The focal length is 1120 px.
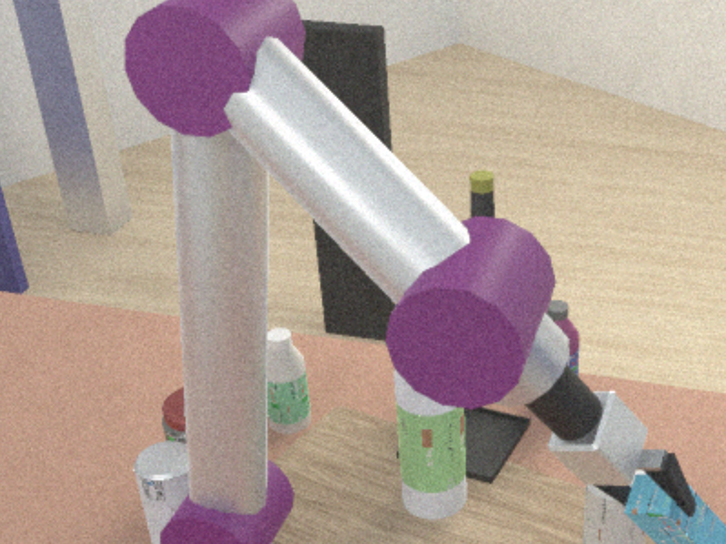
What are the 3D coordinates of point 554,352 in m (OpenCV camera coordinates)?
(0.136, 0.057, 0.789)

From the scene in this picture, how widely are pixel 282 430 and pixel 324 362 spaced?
165 mm

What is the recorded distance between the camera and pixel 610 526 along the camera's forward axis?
3.805ft

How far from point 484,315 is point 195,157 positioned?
0.929 feet

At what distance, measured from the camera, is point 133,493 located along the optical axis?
4.481 ft

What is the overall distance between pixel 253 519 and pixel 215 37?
48.9 centimetres

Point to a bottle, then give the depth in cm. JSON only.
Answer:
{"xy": [286, 384], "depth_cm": 140.9}

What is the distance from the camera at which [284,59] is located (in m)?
0.835

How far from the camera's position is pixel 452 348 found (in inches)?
29.39

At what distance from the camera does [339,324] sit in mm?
2858

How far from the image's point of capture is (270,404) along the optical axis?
4.703ft

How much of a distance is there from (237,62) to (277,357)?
639 millimetres

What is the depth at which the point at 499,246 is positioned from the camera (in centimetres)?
77.4

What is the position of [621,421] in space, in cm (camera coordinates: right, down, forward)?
(20.3, 11.7, 86.2)

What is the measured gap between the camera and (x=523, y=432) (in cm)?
139.9
